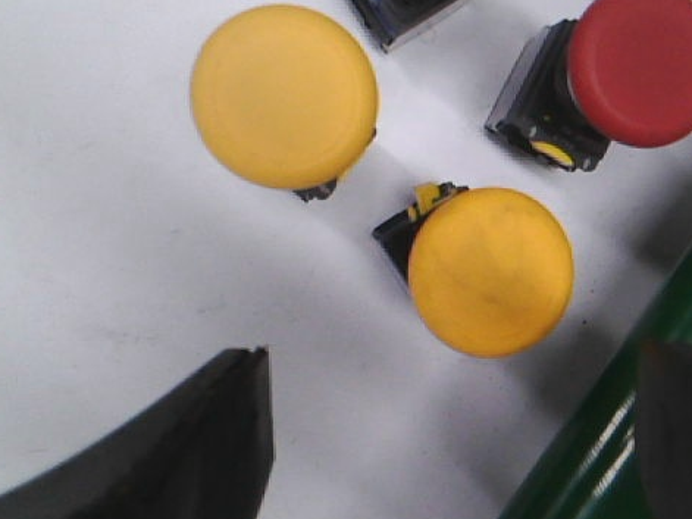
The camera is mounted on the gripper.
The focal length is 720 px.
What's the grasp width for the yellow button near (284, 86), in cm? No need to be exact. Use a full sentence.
Width-wise, the yellow button near (284, 86) comes in at 4 cm.
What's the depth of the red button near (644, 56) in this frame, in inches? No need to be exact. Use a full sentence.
The red button near (644, 56) appears at a camera distance of 7 in.
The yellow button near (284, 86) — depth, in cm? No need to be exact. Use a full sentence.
Relative to the camera, the yellow button near (284, 86) sits at a depth of 15 cm.
